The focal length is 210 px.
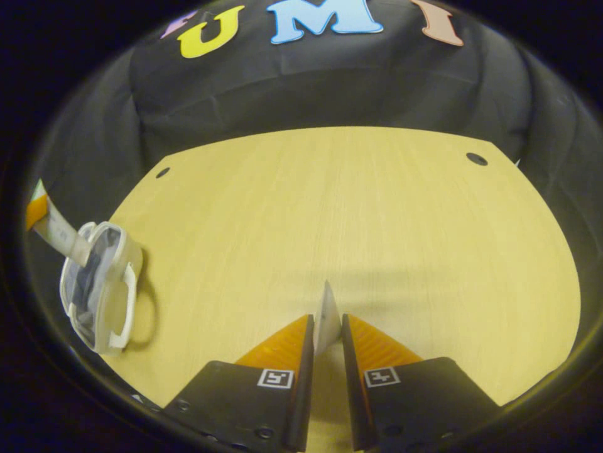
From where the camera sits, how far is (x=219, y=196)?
34.4cm

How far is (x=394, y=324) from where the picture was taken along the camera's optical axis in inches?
6.22

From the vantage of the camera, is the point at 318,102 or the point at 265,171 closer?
the point at 265,171

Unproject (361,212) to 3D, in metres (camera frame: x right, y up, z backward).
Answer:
(0.080, 0.021, -0.260)

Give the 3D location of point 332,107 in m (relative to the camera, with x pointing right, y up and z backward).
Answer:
(0.088, 0.447, -0.556)

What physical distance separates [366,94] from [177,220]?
2.181 feet

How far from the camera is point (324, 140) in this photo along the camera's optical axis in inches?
16.71

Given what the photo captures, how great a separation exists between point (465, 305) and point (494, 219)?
0.17 meters

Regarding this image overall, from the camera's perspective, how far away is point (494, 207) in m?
0.21

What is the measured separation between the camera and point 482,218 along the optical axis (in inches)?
8.21

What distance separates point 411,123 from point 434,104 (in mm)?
134

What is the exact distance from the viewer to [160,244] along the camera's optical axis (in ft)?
0.95

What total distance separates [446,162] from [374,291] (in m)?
0.33

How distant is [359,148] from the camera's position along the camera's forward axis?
0.38m

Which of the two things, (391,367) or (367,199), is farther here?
(367,199)

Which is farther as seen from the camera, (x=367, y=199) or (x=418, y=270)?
(x=367, y=199)

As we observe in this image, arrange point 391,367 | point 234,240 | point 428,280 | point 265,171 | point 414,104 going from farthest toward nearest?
1. point 414,104
2. point 265,171
3. point 234,240
4. point 428,280
5. point 391,367

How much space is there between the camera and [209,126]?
25.42 inches

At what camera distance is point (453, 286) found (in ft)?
0.54

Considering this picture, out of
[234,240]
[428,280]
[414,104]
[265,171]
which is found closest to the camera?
[428,280]

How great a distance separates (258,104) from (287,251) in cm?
62.6

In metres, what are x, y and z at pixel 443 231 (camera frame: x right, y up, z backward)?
(0.183, -0.006, -0.213)

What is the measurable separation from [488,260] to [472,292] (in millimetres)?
61
